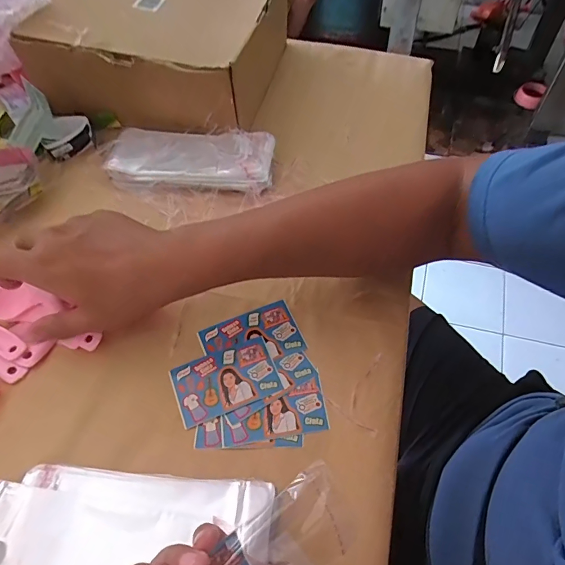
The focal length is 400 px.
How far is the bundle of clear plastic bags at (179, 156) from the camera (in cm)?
47.2
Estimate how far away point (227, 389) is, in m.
0.356
